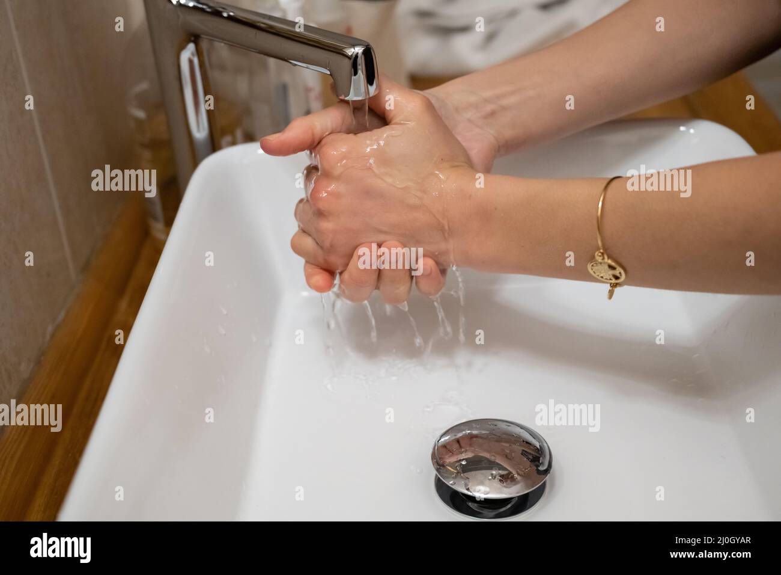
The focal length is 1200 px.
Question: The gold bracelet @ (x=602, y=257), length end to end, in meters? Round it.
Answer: It measures roughly 0.06 m.

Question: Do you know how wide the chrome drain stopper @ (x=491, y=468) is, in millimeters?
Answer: Close to 64 mm.

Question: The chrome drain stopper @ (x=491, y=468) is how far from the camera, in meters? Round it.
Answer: It's roughly 0.66 m from the lens.

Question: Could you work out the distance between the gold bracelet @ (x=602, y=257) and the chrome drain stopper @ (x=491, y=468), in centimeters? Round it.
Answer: 13 cm or so.

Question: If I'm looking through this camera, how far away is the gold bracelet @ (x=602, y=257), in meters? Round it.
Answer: I'd estimate 0.66 m.

